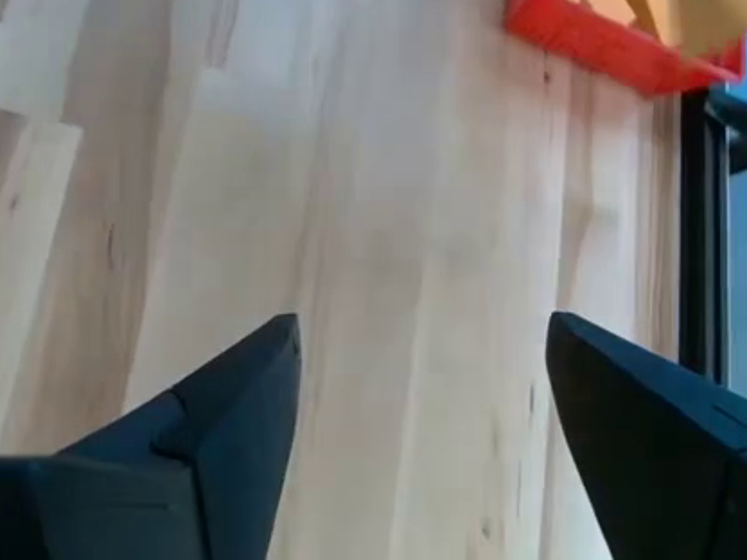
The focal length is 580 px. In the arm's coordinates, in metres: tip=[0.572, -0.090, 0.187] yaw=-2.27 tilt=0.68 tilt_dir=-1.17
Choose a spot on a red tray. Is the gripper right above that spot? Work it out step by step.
Red tray: at (591, 4)
Spot straight below the gripper: (263, 364)
Gap right in the image ≈ 0.180 m
Gap up in the image ≈ 0.215 m
Image right, in the arm's axes = (cos(yaw), sin(yaw)) = (cos(-2.27), sin(-2.27)) = (-0.644, -0.765)
Image up, in the arm's axes = (-sin(yaw), cos(yaw)) = (0.765, -0.644)
Move = gap right · image right + gap up · image up = 0.180 · (-0.644, -0.765) + 0.215 · (0.765, -0.644) = (0.049, -0.276) m
New position = tip + move = (0.572, -0.090) + (0.049, -0.276) = (0.621, -0.366) m
Length of the move = √(0.049² + (-0.276)²) = 0.280 m
Lined up (within 0.02 m)? 0.280 ≥ 0.02, so no
